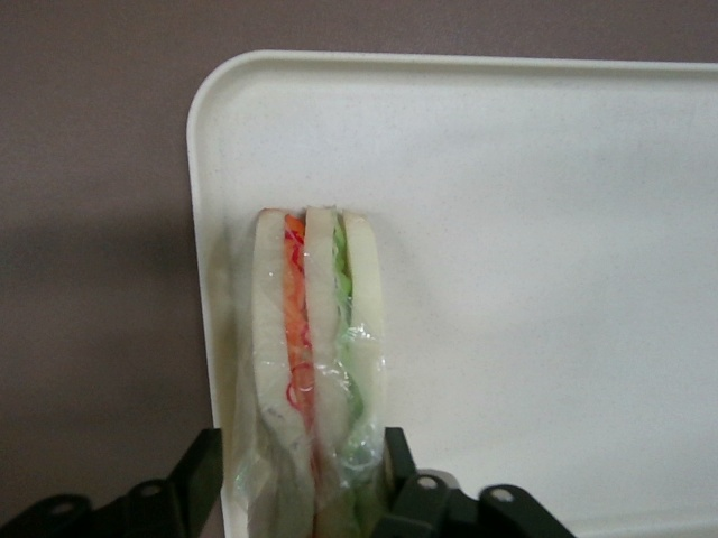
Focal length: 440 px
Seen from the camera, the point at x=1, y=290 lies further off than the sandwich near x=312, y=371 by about 44 mm.
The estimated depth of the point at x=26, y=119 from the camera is 176 mm.
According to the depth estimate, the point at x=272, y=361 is 144 mm from the camera.
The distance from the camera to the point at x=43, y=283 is 191 mm.
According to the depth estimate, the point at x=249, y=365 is 173 mm from the camera.
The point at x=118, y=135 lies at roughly 182 mm from the camera.
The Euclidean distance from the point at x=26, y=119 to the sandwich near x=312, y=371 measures 157 mm.
